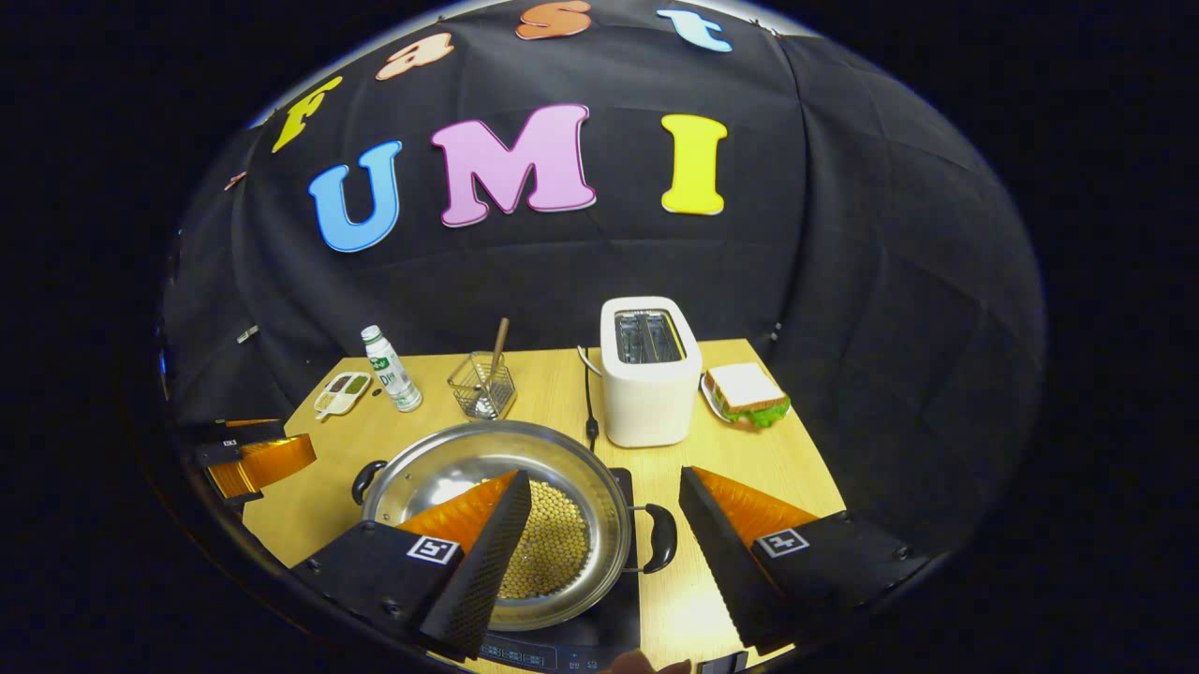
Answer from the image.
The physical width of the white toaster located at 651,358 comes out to 11.8cm.
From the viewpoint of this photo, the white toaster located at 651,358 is 37.3cm away.
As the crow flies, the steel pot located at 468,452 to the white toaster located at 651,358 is 26.0cm.
